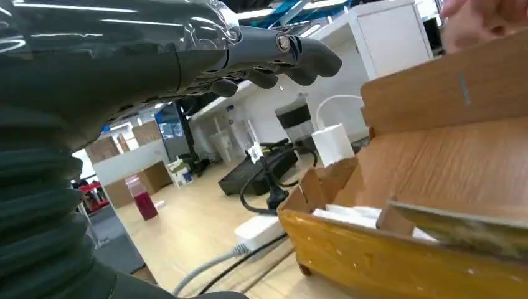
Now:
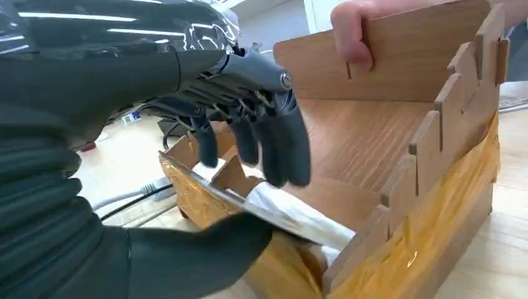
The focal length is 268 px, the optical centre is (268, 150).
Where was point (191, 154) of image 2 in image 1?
[304, 206]
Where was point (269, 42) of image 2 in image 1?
[313, 91]
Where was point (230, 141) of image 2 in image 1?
[336, 187]
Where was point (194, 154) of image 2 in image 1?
[307, 206]
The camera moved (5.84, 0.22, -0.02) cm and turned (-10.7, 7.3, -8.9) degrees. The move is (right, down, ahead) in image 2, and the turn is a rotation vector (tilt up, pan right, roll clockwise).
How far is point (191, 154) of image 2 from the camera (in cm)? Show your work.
Same point in image 1: (304, 206)
Lens distortion: small
Corrected for the turn = (304, 206) rotated by (10.7, -7.3, 8.9) degrees = (264, 157)
Shift in x = 264 - 191 = 73 px
Pixels from centre = 264 - 268 = -4 px
Depth = (focal length × move right - pixels from centre × move ahead) / shift = (268 × 5.84 - (-4) × (-0.02)) / 73 = (1565.12 - 0.08) / 73 = 1565.04 / 73 = 21.4 cm
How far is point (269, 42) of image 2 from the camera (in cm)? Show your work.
Same point in image 1: (313, 91)
Lens distortion: small
Corrected for the turn = (313, 91) rotated by (10.7, -7.3, 8.9) degrees = (293, 43)
Shift in x = 293 - 269 = 24 px
Pixels from centre = 293 - 268 = 25 px
Depth = (focal length × move right - pixels from centre × move ahead) / shift = (268 × 5.84 - 25 × (-0.02)) / 24 = (1565.12 - (-0.5)) / 24 = 1565.62 / 24 = 65.2 cm
